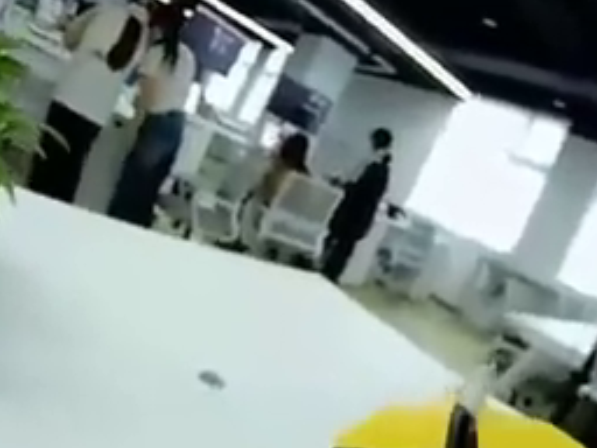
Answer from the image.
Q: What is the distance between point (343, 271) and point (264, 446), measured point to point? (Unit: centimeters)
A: Around 364.5cm, point to point.
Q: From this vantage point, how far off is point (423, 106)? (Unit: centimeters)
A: About 558.7cm from the camera.
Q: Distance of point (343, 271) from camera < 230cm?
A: No.
